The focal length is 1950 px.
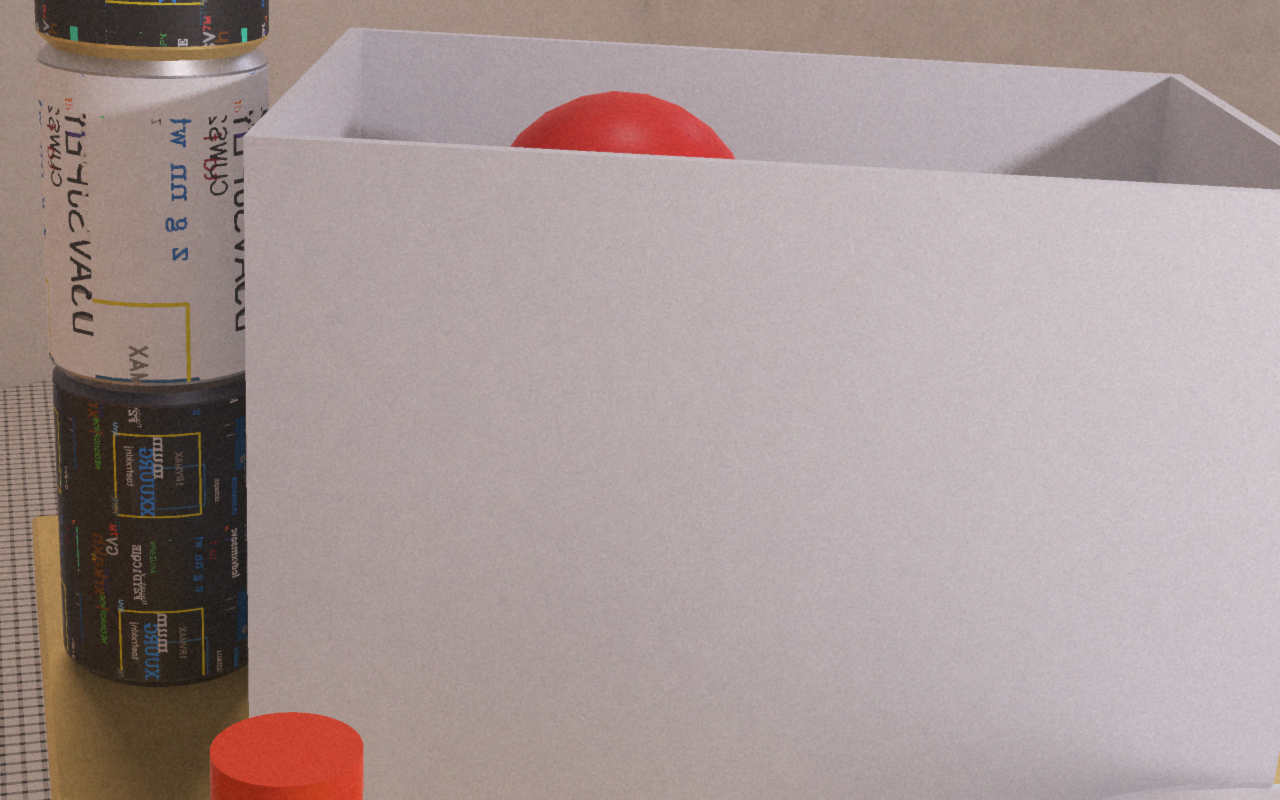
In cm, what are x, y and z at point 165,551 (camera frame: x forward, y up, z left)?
(66.4, -5.2, 16.1)

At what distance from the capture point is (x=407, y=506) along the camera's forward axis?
54.4 cm

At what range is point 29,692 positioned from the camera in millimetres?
2385

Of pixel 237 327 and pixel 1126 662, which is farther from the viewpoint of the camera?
pixel 237 327

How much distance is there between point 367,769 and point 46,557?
268mm

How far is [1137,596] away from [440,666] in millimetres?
200

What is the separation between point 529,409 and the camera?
0.535 m

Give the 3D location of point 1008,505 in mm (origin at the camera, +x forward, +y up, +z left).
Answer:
(544, -29, -103)

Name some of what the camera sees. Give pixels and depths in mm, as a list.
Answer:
- can (146, 216): 622 mm

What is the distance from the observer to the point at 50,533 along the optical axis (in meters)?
0.805

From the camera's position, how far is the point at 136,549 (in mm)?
662

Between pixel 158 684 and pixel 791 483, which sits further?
pixel 158 684

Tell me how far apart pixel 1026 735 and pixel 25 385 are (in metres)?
3.122

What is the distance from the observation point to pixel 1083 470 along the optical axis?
541 millimetres

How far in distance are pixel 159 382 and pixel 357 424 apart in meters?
0.132

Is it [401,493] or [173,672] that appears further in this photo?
[173,672]

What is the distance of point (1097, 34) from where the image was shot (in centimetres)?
355.9

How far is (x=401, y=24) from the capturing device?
3.849 metres
